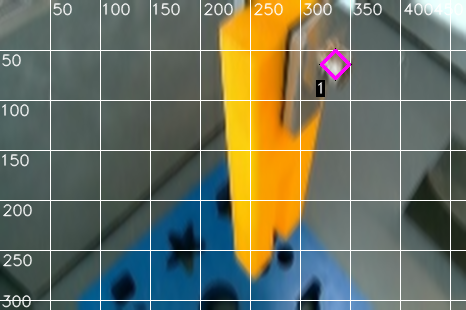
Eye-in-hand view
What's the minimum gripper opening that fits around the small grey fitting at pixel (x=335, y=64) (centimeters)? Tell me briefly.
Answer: 1.2 cm
